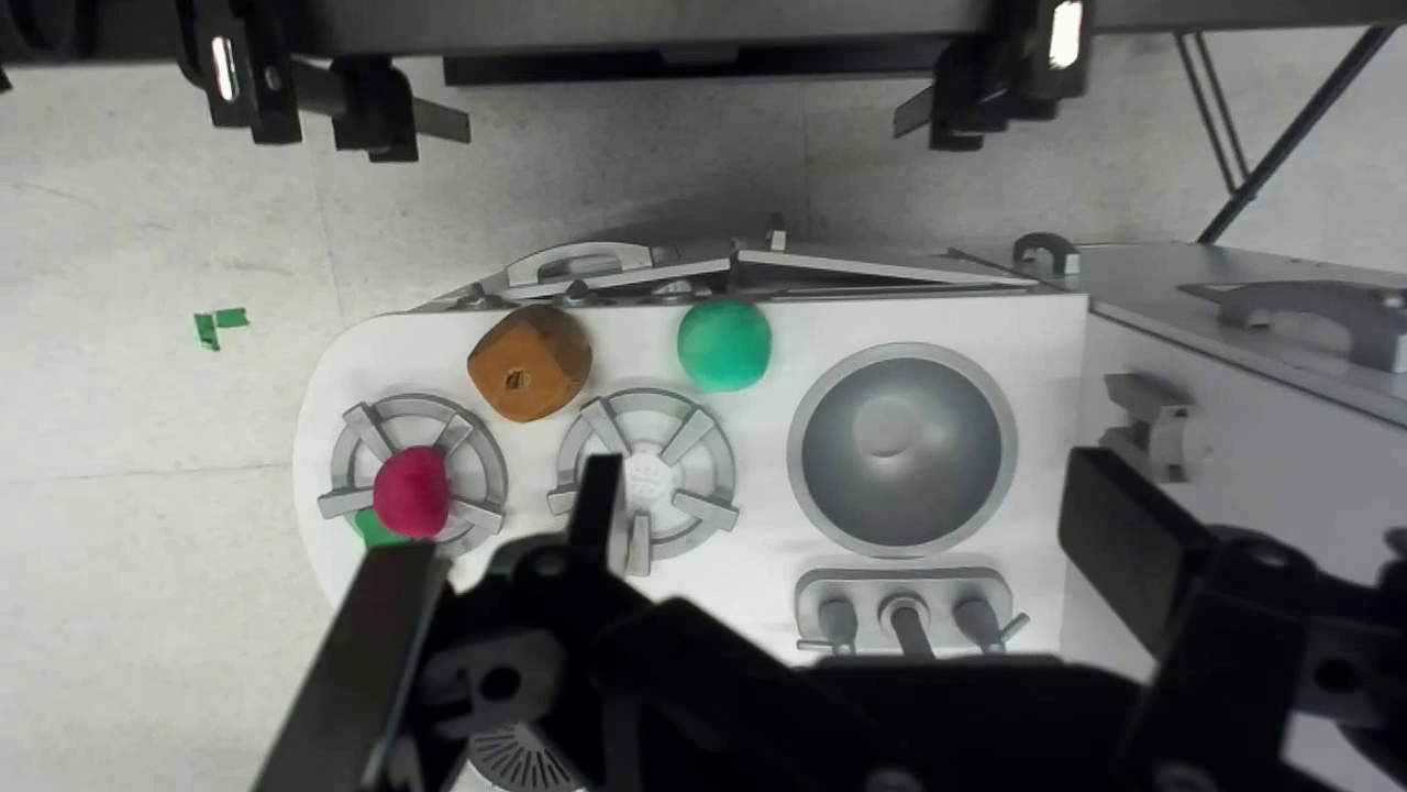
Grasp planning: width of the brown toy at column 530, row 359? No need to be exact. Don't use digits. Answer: Eight centimetres
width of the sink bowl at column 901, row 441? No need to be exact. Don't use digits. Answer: Sixteen centimetres
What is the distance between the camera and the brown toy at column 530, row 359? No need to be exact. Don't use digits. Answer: Fifty-two centimetres
